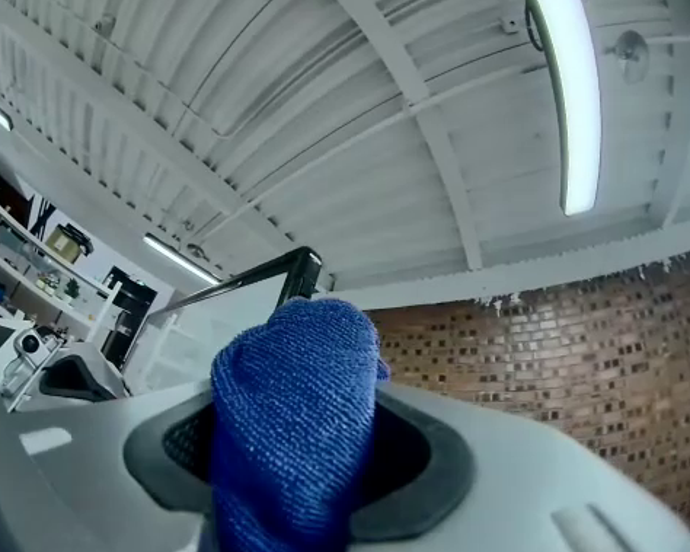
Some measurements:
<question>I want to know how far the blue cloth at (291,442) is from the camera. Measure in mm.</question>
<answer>It's about 55 millimeters away.</answer>
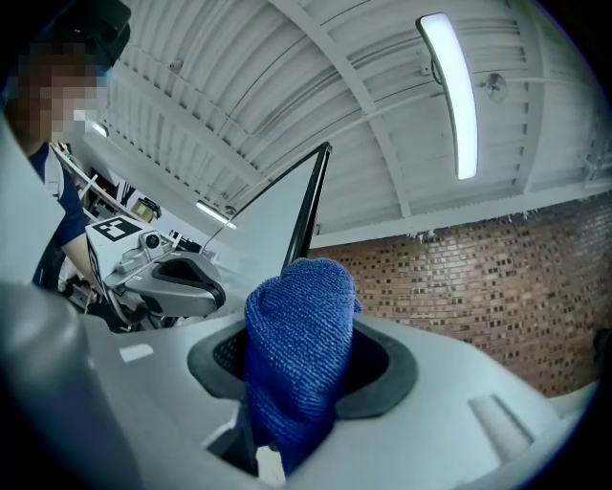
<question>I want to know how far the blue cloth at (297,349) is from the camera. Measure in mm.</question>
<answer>It's about 56 millimeters away.</answer>
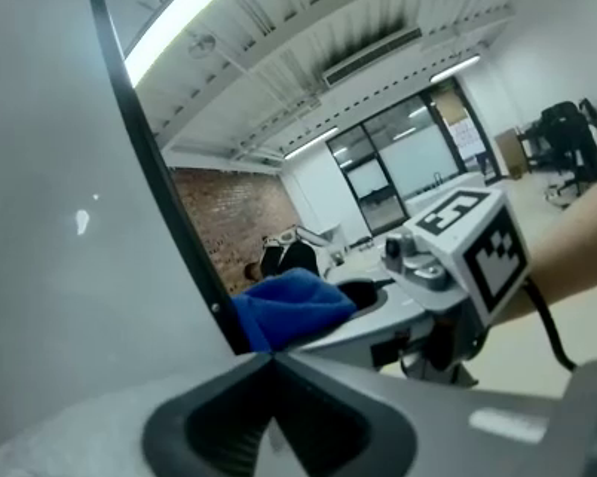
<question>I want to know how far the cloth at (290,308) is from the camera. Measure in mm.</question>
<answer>It's about 153 millimeters away.</answer>
